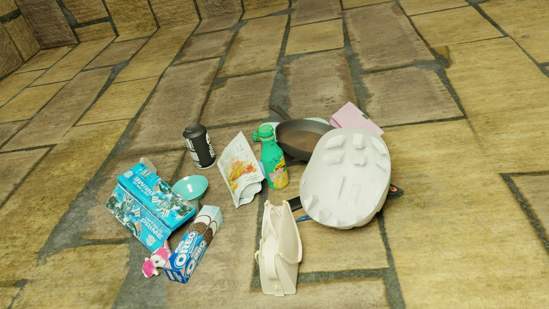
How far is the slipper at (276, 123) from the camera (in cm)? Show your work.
Opposite edges: (260, 125), (323, 119)
Real size across the line of sight ~ 22.1 cm
Apparent size = sqrt((323 - 260)**2 + (125 - 119)**2) = 63 px
Focal length ~ 390 px
Depth = focal length * real size / apparent size = 390 * 22.1 / 63 = 136.8 cm
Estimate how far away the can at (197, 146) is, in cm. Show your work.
Opposite edges: (191, 124), (207, 167)
Real size across the line of sight ~ 15.9 cm
Apparent size = sqrt((207 - 191)**2 + (167 - 124)**2) = 46 px
Depth = focal length * real size / apparent size = 390 * 15.9 / 46 = 134.8 cm
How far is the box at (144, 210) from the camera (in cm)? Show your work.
Opposite edges: (119, 175), (174, 230)
Real size across the line of sight ~ 22.2 cm
Apparent size = sqrt((174 - 119)**2 + (230 - 175)**2) = 78 px
Depth = focal length * real size / apparent size = 390 * 22.2 / 78 = 111.0 cm
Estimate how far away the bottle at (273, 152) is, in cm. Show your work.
Opposite edges: (265, 123), (279, 189)
Real size across the line of sight ~ 20.1 cm
Apparent size = sqrt((279 - 265)**2 + (189 - 123)**2) = 67 px
Depth = focal length * real size / apparent size = 390 * 20.1 / 67 = 117.0 cm
